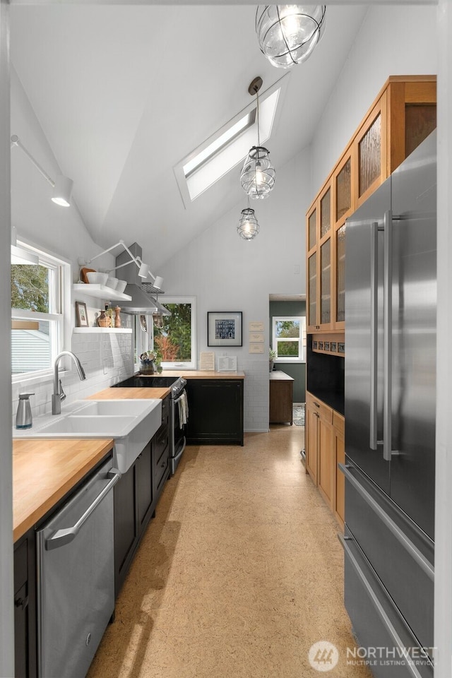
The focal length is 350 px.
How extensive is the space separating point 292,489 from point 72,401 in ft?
6.78

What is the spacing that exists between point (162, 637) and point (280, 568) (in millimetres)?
791

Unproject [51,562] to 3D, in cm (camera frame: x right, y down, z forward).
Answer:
(-55, 70, 108)

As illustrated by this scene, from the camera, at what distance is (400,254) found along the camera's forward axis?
1.14 metres

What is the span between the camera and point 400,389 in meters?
1.13

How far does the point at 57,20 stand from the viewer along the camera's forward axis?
153cm

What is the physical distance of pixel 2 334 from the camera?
608 millimetres

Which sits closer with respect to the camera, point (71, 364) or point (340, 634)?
point (340, 634)

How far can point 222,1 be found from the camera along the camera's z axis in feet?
2.06

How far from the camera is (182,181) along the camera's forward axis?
324 cm

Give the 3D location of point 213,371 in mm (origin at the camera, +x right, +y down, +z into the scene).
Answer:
(-178, 463, 4973)

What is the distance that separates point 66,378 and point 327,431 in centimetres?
203

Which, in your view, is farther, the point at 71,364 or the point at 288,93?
the point at 288,93

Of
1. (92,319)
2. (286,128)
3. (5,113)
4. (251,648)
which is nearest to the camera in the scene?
(5,113)

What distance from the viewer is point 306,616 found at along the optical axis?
67.9 inches

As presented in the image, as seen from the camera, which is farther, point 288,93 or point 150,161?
point 288,93

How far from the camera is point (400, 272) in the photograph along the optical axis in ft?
3.74

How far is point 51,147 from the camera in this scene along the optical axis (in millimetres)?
2121

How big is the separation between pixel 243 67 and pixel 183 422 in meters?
3.18

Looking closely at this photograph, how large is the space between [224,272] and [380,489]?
13.4 ft

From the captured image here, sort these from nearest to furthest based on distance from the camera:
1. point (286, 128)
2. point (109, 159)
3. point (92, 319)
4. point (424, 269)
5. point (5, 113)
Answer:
point (5, 113) < point (424, 269) < point (109, 159) < point (92, 319) < point (286, 128)

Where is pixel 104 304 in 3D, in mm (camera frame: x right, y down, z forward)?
(-1166, -330, 3326)

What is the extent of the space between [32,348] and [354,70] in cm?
368
